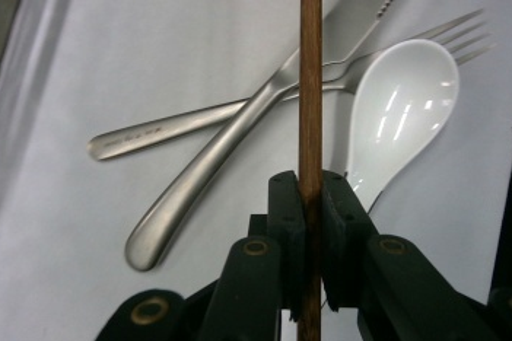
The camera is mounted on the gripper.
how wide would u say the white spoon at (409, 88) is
about 4.0 centimetres
